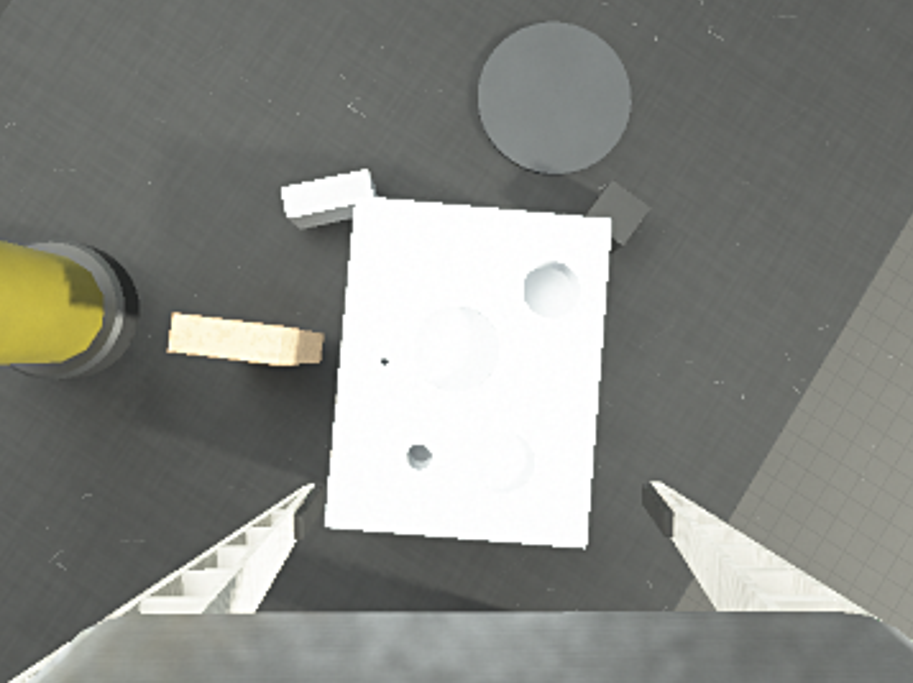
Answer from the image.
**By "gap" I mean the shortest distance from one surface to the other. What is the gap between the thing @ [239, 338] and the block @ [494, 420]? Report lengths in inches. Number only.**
1.1

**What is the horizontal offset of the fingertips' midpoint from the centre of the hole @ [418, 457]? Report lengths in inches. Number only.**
1.2

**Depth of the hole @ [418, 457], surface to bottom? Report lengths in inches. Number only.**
1.0

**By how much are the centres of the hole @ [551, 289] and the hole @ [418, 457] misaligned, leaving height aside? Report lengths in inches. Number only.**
4.5

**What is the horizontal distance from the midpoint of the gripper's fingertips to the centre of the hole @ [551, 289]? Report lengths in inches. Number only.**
3.4

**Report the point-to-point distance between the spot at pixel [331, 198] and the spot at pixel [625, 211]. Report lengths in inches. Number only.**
7.3

